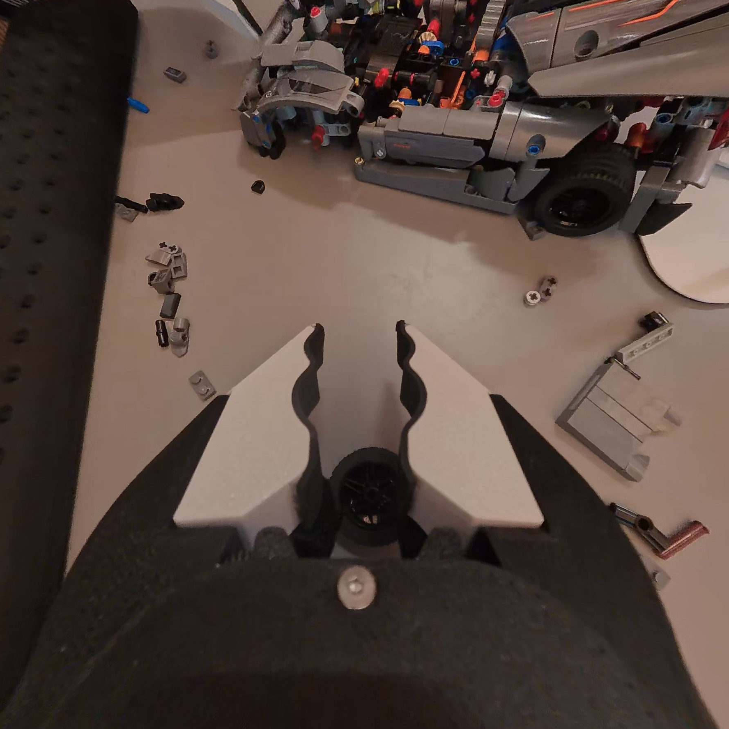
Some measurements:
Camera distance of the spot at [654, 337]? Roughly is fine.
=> That's 17 centimetres.
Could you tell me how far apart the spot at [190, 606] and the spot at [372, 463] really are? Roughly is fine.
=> I'd say 12 centimetres.
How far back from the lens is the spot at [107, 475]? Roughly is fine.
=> 18 centimetres from the camera.
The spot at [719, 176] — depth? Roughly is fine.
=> Its depth is about 20 centimetres.
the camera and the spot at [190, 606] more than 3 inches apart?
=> nope
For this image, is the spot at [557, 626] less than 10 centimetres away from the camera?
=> yep
